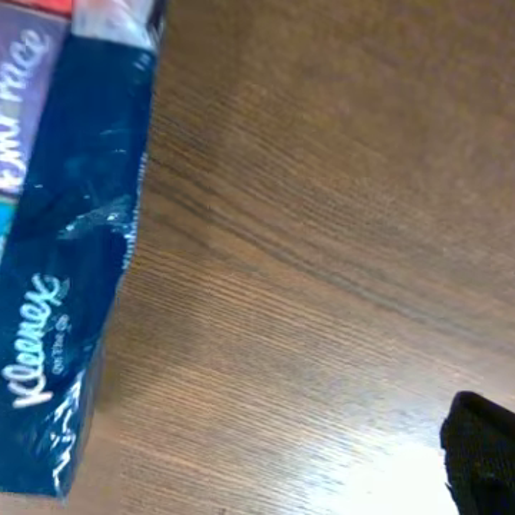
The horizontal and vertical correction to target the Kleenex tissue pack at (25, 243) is 56 millimetres left and 13 millimetres up.
